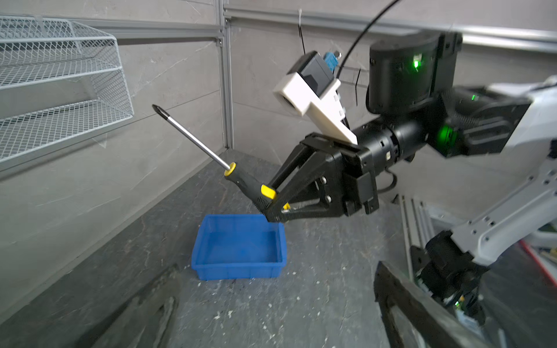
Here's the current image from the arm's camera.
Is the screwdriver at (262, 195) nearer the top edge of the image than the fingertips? Yes.
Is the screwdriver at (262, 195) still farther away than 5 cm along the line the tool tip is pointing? Yes
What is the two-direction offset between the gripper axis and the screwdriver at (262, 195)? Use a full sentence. To center the screwdriver at (262, 195) on the tool axis, the gripper moves 1.4 cm to the left and 2.5 cm down.
